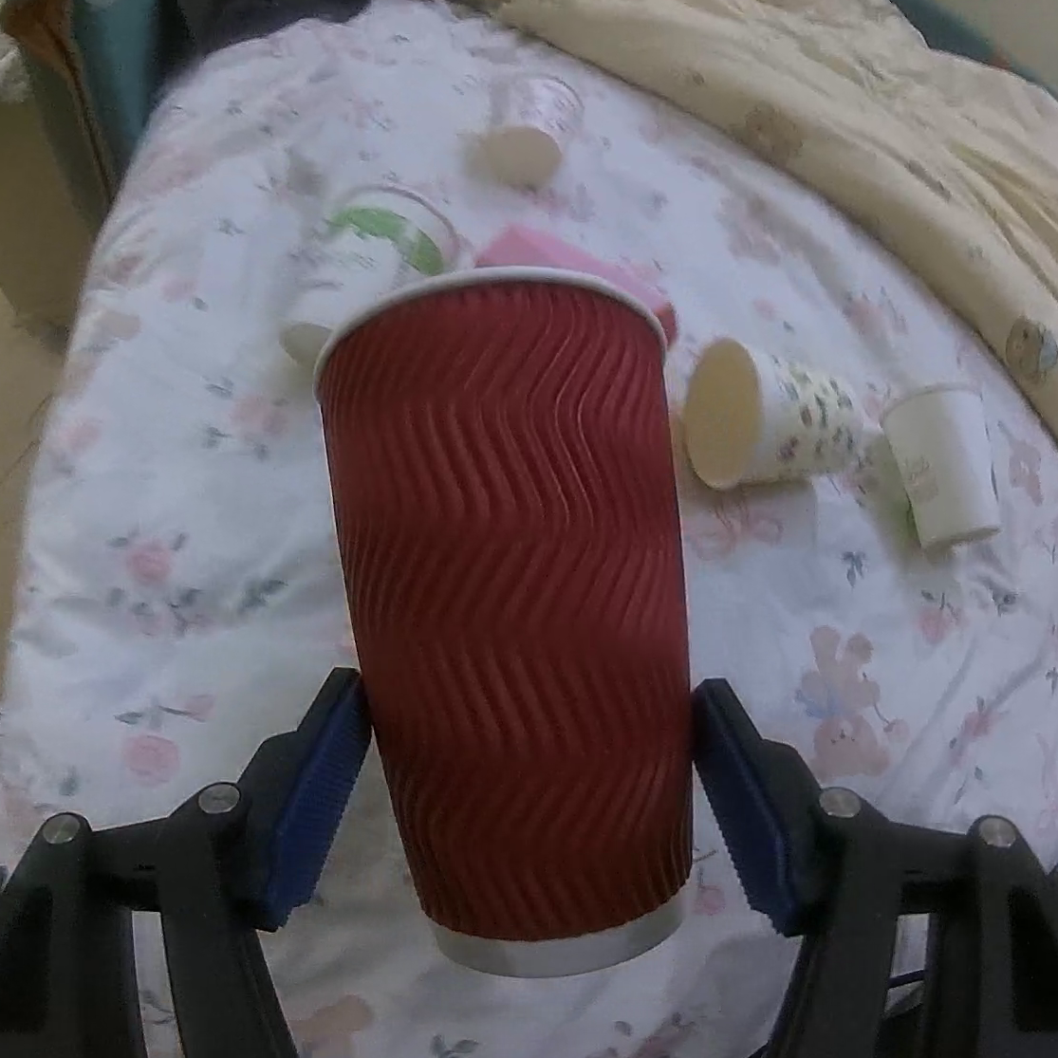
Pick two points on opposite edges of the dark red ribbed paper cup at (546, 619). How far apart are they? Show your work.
Actual size ≈ 6.3 cm
Endpoints: (354, 637), (685, 607)
Size in pixels = √((685 - 354)² + (637 - 607)²) = 332 px
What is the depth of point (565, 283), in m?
0.099
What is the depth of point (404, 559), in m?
0.097
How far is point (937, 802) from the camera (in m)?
0.217
